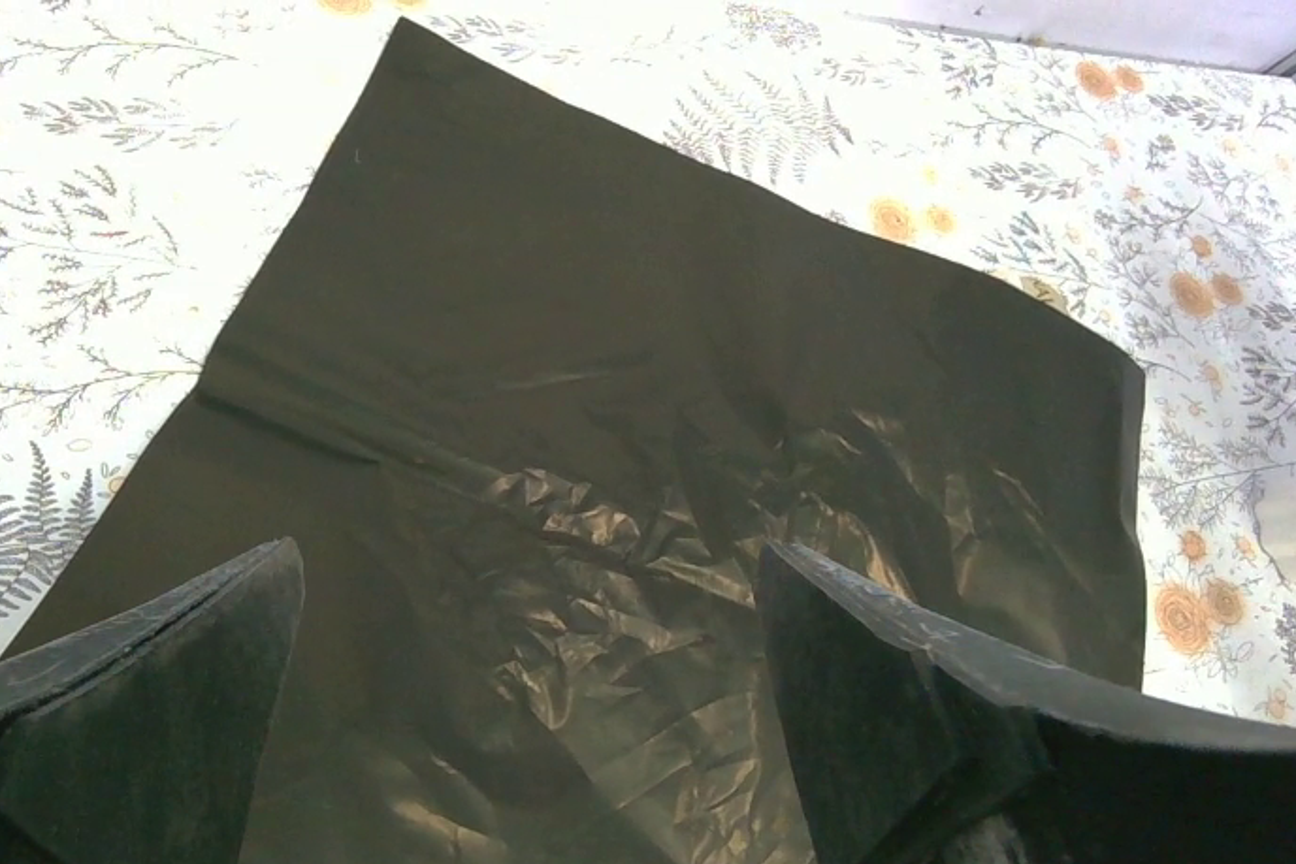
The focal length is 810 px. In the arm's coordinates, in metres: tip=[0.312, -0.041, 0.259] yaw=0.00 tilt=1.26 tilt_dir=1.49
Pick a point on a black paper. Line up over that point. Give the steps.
Black paper: at (577, 375)
Going straight down, the gripper lands at: (400, 693)
Error right in the picture ≈ 0.085 m
Error up in the picture ≈ 0.170 m
Picture right, in the arm's axes = (cos(yaw), sin(yaw)) = (cos(0.00), sin(0.00)) = (1.000, 0.000)
Picture up, in the arm's axes = (-sin(yaw), cos(yaw)) = (0.000, 1.000)
Move = error right × picture right + error up × picture up = 0.085 × (1.000, 0.000) + 0.170 × (0.000, 1.000) = (0.085, 0.170) m
New position = tip + move = (0.312, -0.041) + (0.085, 0.170) = (0.397, 0.129) m
Distance to move = √(0.085² + 0.170²) = 0.190 m
Lined up before moving (within 0.02 m)? 0.190 ≥ 0.02, so no
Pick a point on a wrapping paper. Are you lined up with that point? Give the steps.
Wrapping paper: at (78, 183)
Going straight down, the gripper lands at: (400, 693)
Error right in the picture ≈ -0.179 m
Error up in the picture ≈ 0.246 m
Picture right, in the arm's axes = (cos(yaw), sin(yaw)) = (cos(0.00), sin(0.00)) = (1.000, 0.000)
Picture up, in the arm's axes = (-sin(yaw), cos(yaw)) = (0.000, 1.000)
Move = error right × picture right + error up × picture up = -0.179 × (1.000, 0.000) + 0.246 × (0.000, 1.000) = (-0.179, 0.246) m
New position = tip + move = (0.312, -0.041) + (-0.179, 0.246) = (0.133, 0.205) m
Distance to move = √((-0.179)² + 0.246²) = 0.304 m
Lined up (within 0.02 m)? 0.304 ≥ 0.02, so no
